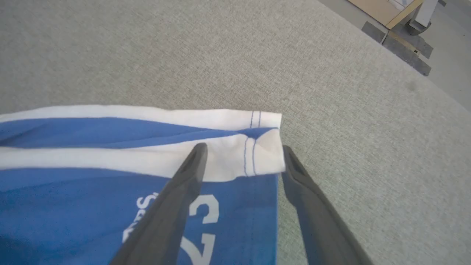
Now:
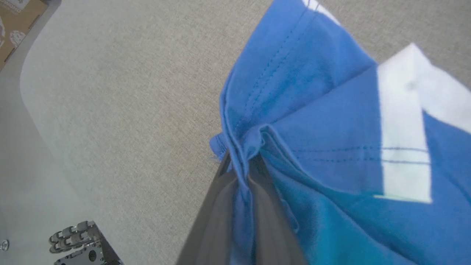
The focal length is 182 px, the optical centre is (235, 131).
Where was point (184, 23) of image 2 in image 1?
out of view
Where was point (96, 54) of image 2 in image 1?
out of view
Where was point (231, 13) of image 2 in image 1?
out of view
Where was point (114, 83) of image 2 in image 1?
out of view
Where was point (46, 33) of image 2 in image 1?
out of view
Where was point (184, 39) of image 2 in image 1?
out of view
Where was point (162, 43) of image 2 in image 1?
out of view
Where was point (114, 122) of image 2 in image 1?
out of view
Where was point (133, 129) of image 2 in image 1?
out of view
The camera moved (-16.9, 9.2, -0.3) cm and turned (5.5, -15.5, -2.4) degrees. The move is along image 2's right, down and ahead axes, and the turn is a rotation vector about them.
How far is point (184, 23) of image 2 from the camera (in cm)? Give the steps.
Match in image 1: out of view, so can't triangulate
Depth ≈ 19.9 cm
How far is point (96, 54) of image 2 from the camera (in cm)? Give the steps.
Match in image 1: out of view, so can't triangulate
Depth ≈ 23.5 cm
